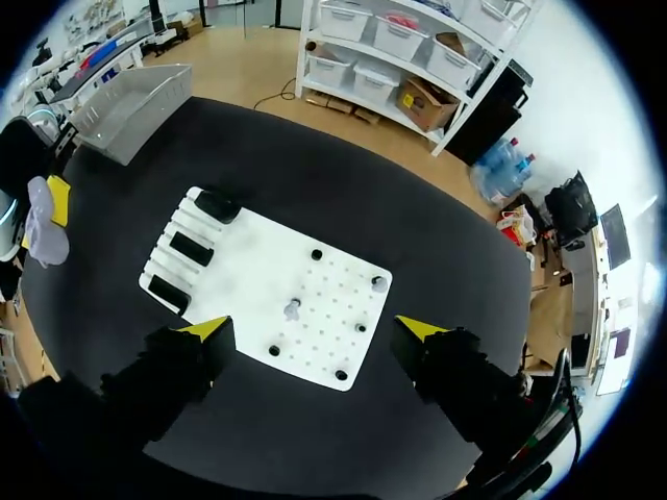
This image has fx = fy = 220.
Figure out whether the spot at (x=278, y=134) or the board located at (x=313, y=260) is nearer the camera. Reply in plain English.

The board located at (x=313, y=260), I think.

I want to know how far the spot at (x=221, y=260) is from the camera. Report lengths in cm. Reply in plain English.

Approximately 24 cm.

Tell which is farther away: the spot at (x=202, y=303) or the spot at (x=431, y=279). Reply in plain English.

My answer is the spot at (x=431, y=279).

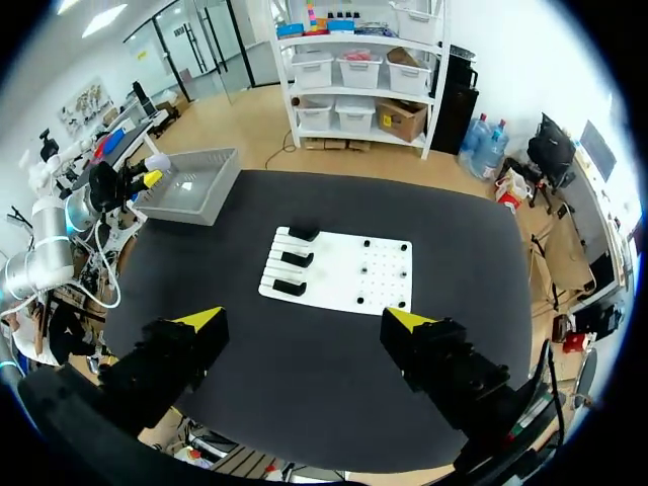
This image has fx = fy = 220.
Figure out whether the box located at (x=193, y=186) or the board located at (x=344, y=289) is nearer the camera. Reply in plain English.

The board, I think.

I want to know how far the spot at (x=371, y=101) is from the camera. Report lengths in cm. Reply in plain English.

Approximately 143 cm.

Tell which is farther away: the spot at (x=290, y=399) or the spot at (x=197, y=281). Reply in plain English.

My answer is the spot at (x=197, y=281).

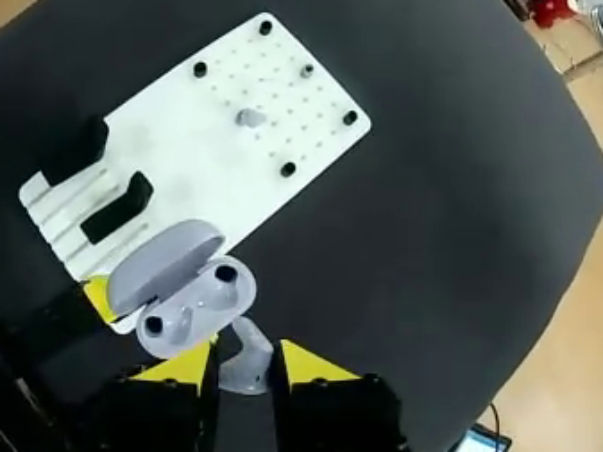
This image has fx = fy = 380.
Figure out whether the open lavender earbud case located at (x=188, y=299) or the spot at (x=519, y=218) is nearer the camera. Reply in plain English.

The open lavender earbud case located at (x=188, y=299), I think.

I want to know how far the spot at (x=228, y=167) is from the camera. Report lengths in cm. Reply in plain English.

Approximately 31 cm.

